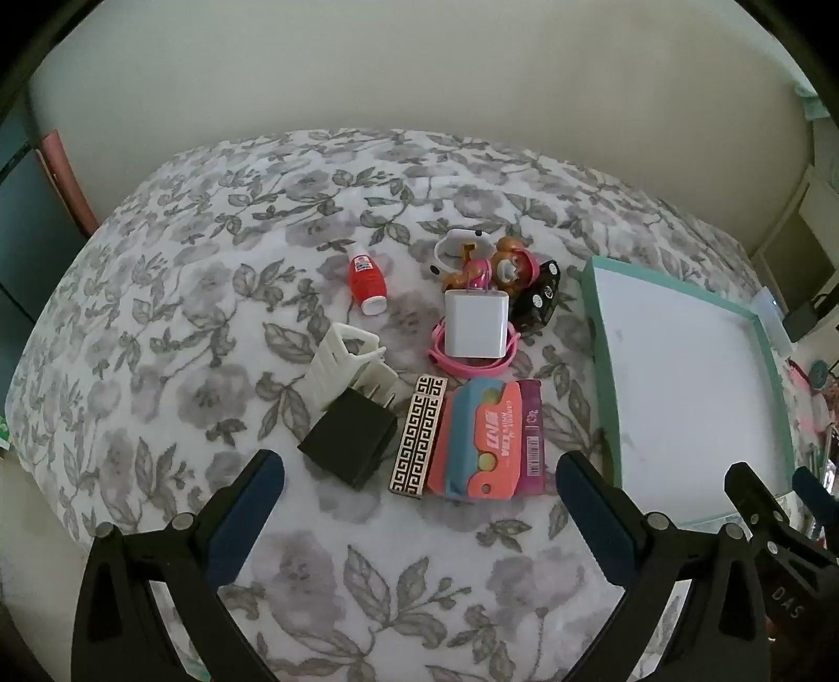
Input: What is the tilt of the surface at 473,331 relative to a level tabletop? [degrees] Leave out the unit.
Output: 46
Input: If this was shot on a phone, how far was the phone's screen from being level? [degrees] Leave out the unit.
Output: 31
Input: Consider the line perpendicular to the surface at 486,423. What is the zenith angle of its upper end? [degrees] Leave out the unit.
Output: 3
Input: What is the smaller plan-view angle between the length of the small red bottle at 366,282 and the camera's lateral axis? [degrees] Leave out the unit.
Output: 69
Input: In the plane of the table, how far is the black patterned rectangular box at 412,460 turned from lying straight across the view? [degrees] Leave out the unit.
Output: 77
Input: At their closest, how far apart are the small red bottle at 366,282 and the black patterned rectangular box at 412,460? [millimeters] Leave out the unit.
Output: 66
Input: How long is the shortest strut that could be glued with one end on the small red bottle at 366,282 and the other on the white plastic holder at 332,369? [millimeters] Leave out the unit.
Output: 38
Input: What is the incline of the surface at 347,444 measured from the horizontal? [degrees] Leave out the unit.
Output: 3
